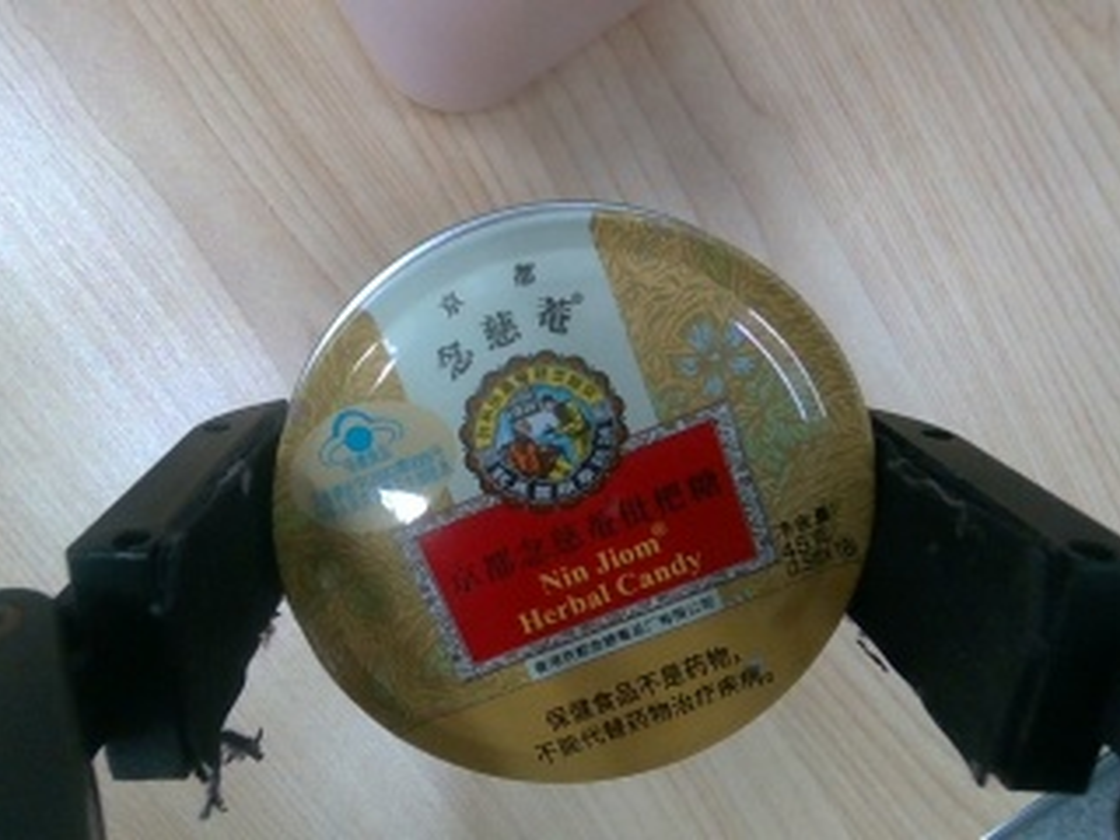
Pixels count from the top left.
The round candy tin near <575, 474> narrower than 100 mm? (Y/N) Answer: Y
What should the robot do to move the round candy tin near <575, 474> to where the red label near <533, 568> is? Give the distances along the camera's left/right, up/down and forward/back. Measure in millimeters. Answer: Left: 4 mm, down: 10 mm and forward: 2 mm
